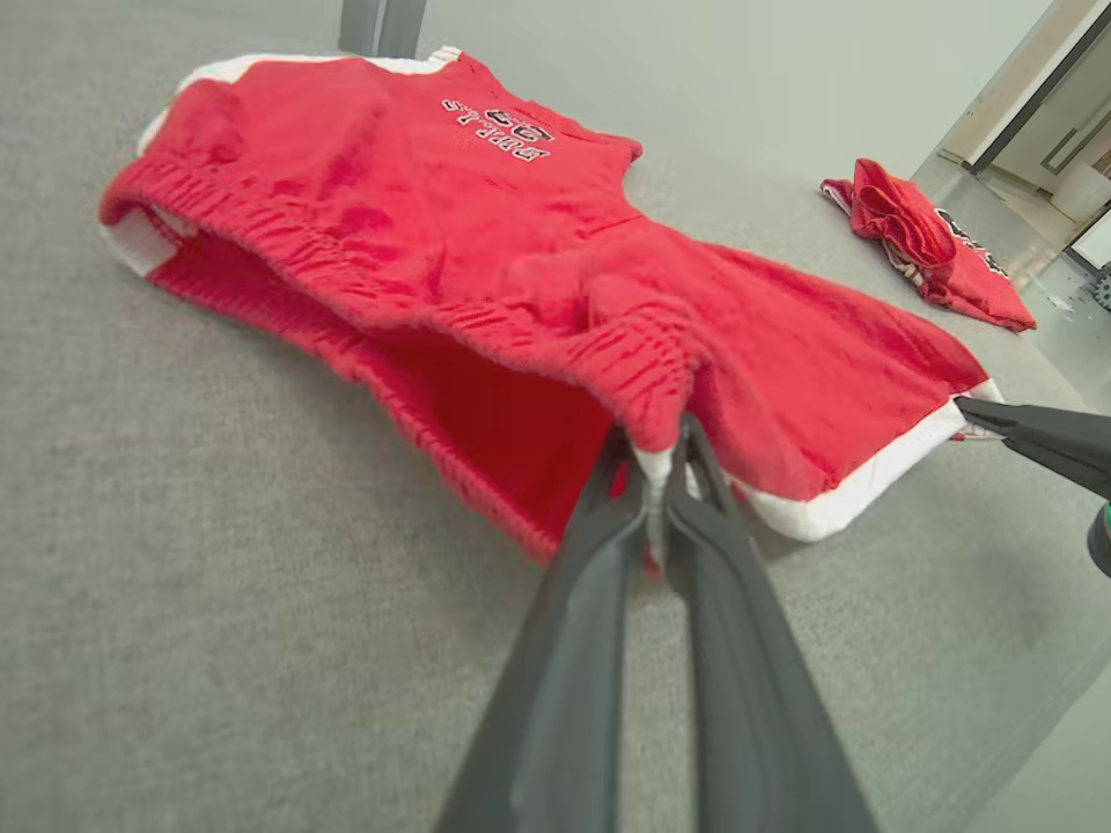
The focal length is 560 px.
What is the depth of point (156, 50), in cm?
24.2
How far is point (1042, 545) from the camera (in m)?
0.320
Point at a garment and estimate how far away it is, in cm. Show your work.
Position in the image: (362, 200)
Edge pixels: (177, 97), (856, 515)
Size in pixels = sqrt((856 - 177)^2 + (515 - 97)^2) = 797 px
True size: about 27.9 cm
Distance = focal length * true size / size in pixels = 560 * 27.9 / 797 = 19.6 cm
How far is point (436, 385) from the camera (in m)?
0.167
